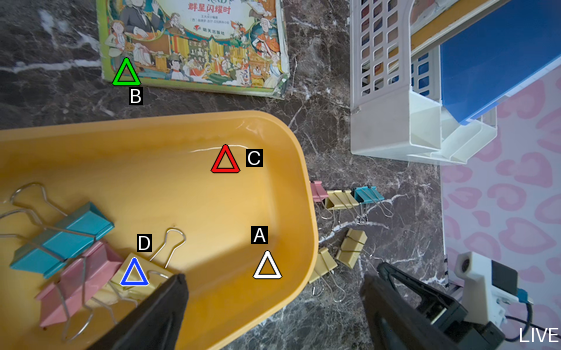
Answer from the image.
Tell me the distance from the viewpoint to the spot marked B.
I'd say 176 millimeters.
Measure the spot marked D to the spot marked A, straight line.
I'd say 125 millimeters.
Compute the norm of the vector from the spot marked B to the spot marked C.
113 millimeters or so.
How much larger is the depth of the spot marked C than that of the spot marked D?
Something like 54 millimeters.
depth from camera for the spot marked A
Roughly 224 millimeters from the viewpoint.
